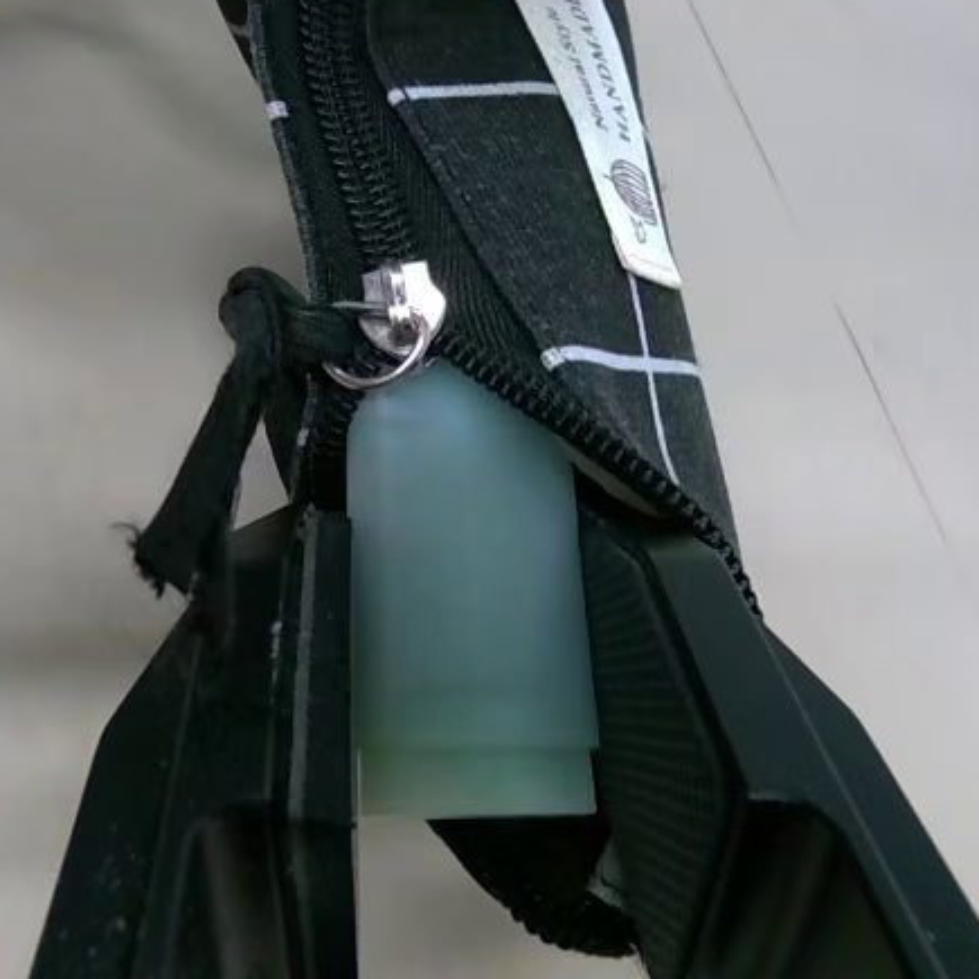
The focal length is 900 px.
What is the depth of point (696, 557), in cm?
7.6
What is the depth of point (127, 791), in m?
0.06
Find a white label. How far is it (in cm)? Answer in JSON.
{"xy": [561, 5], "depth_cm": 11.8}
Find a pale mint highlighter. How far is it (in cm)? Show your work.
Pixel: (471, 635)
Edge pixels: (462, 375), (480, 816)
Apparent size = sqrt((480 - 462)^2 + (816 - 375)^2) = 441 px
Real size ≈ 4.0 cm
Depth = focal length * real size / apparent size = 900 * 4.0 / 441 = 8.2 cm
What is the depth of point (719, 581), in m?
0.07
